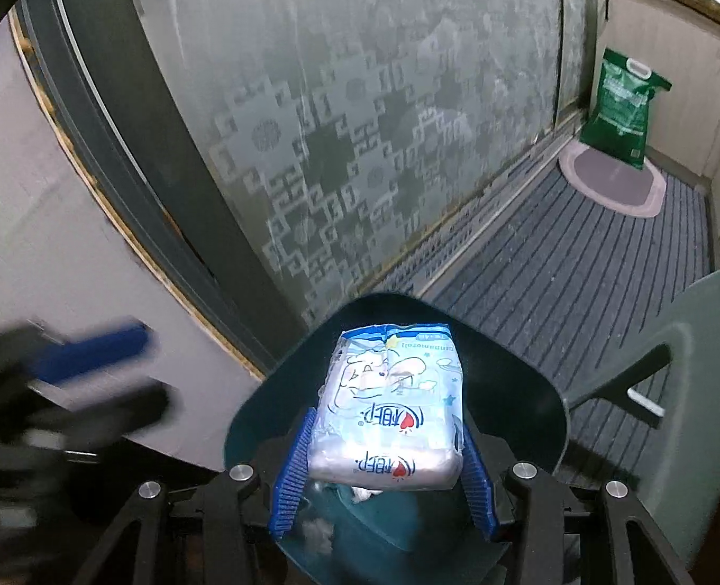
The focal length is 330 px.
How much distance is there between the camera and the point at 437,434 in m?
0.10

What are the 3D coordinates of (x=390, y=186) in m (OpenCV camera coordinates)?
(0.039, -0.139, 0.410)

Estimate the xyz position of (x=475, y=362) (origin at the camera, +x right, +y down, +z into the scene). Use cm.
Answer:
(10.1, 6.0, 26.9)

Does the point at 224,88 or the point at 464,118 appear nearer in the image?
the point at 224,88

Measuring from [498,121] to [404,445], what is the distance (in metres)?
0.62

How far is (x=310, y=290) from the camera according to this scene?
1.312 ft

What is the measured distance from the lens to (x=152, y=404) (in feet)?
0.27

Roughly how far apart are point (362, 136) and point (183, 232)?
0.21 m

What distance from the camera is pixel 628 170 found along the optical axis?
789 millimetres

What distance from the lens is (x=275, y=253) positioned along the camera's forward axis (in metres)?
0.33

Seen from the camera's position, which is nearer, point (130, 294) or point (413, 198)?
point (130, 294)

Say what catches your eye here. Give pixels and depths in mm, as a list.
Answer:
- bin (530, 391): 227 mm

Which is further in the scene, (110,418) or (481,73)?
(481,73)

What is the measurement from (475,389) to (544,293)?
0.39 meters

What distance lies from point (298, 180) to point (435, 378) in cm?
25.7

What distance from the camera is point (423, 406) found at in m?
0.10

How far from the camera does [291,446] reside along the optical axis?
9.0cm

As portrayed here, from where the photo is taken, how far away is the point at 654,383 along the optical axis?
1.322 ft
